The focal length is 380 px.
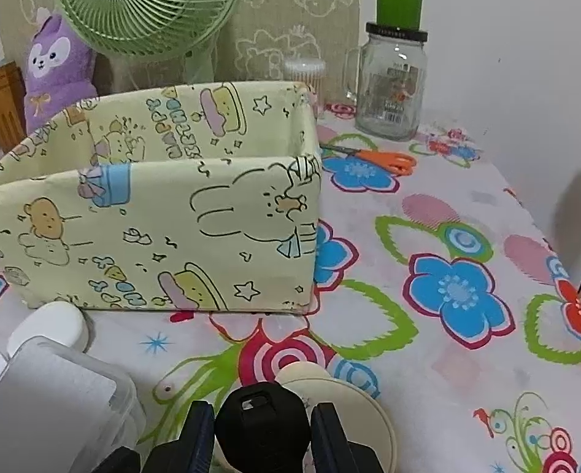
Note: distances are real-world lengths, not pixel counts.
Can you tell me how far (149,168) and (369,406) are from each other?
0.15 m

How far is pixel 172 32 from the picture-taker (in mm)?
328

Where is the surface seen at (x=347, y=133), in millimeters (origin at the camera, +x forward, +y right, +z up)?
(449, 70, 127)

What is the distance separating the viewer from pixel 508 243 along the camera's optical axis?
0.29 meters

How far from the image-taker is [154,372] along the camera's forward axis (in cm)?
18.1

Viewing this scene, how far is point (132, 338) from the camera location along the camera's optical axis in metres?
0.20

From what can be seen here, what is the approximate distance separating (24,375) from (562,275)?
1.195ft

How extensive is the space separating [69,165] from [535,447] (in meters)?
0.37

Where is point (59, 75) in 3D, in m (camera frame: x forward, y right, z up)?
(0.438, -0.317, 0.252)

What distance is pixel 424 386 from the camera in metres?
0.18

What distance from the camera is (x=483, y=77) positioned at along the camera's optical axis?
20.31 inches

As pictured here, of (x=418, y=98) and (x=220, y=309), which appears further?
(x=418, y=98)

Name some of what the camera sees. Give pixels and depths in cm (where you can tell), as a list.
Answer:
- black-headed key (261, 439): 10.6 cm
- cream round lid (343, 408)

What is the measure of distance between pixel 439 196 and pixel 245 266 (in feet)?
0.75

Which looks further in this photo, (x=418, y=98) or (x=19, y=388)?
(x=418, y=98)

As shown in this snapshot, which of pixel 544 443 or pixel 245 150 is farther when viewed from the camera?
pixel 245 150

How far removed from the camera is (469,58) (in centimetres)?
50.1

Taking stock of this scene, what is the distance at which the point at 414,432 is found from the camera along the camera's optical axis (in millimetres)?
157
